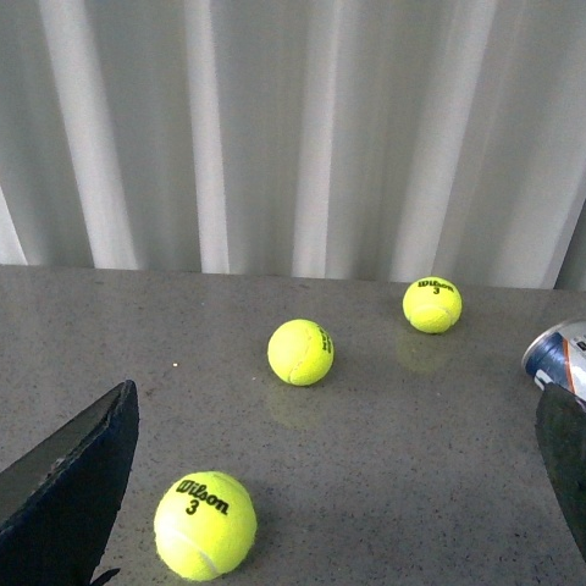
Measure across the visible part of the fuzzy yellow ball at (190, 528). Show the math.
Real size ≈ 6.5 cm
Edges: (154, 536), (255, 515)
Apparent size = √((255 − 154)² + (536 − 515)²) = 103 px
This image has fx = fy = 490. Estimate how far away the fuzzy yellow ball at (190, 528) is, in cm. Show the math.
Depth = focal length × real size / apparent size = 490 × 6.5 / 103 = 30.9 cm
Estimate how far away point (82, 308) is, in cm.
60.7
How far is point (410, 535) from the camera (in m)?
0.366
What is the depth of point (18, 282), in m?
0.649
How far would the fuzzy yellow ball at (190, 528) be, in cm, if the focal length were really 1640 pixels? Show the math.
Depth = focal length × real size / apparent size = 1640 × 6.5 / 103 = 103.5 cm
